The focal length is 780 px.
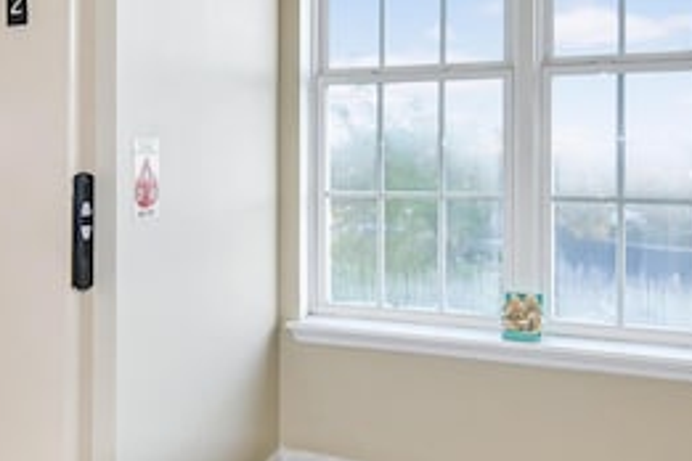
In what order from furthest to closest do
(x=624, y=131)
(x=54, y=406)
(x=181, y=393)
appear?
(x=624, y=131) → (x=181, y=393) → (x=54, y=406)

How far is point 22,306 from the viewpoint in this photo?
184cm

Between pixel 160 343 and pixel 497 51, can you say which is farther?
pixel 497 51

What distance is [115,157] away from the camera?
1.85m

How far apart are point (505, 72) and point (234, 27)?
948 mm

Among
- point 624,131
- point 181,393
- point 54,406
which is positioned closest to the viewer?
point 54,406

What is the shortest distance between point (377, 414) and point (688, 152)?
1.35 m

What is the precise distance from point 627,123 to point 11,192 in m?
1.93

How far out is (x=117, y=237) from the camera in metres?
1.89

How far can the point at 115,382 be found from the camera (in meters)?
1.93

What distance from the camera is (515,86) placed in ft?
8.96

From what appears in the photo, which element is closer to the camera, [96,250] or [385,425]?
[96,250]

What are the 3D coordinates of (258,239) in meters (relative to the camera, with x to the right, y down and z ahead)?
(-0.32, 0.03, 2.75)

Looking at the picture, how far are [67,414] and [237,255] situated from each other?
86 cm

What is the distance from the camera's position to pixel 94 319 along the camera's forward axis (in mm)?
1902

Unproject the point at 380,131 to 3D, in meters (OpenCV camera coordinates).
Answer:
(0.12, -0.37, 2.90)

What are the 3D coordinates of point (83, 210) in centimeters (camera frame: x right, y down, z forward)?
(-64, -5, 182)

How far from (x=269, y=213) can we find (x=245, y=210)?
8.3 inches

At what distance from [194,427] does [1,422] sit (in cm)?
63

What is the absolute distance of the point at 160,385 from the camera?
7.05 feet

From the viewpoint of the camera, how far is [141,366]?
2043mm

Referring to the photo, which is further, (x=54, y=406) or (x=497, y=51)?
(x=497, y=51)

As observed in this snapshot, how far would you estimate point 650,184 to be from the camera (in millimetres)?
2665
